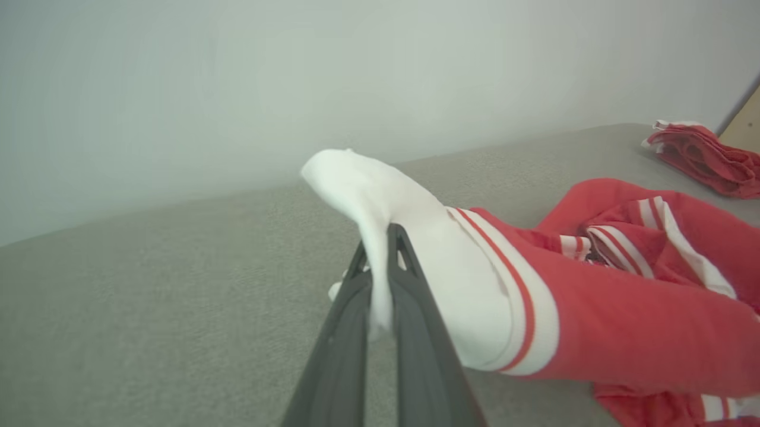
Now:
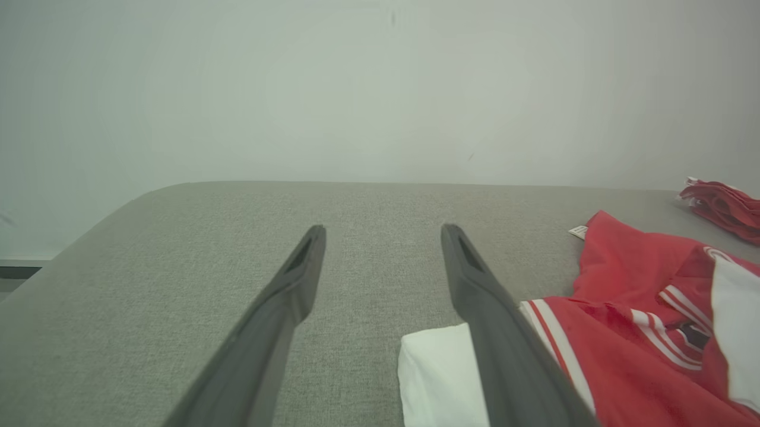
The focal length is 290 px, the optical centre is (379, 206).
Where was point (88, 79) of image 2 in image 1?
out of view
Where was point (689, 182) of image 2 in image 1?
[658, 127]
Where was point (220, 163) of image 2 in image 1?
[65, 186]
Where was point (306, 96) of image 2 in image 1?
[163, 68]
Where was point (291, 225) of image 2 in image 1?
[165, 326]
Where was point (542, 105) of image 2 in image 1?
[492, 40]
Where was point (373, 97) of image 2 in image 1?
[268, 55]
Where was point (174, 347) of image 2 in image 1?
out of view
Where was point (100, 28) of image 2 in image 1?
out of view
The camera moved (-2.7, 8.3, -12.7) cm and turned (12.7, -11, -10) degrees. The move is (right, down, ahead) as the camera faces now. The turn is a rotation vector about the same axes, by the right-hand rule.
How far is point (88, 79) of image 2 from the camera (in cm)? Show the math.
Match in image 1: out of view, so can't triangulate
Depth ~ 48.7 cm
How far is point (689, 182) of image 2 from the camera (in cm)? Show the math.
Match in image 1: (658, 127)
Lens distortion: too large to triangulate
Depth ~ 44.2 cm
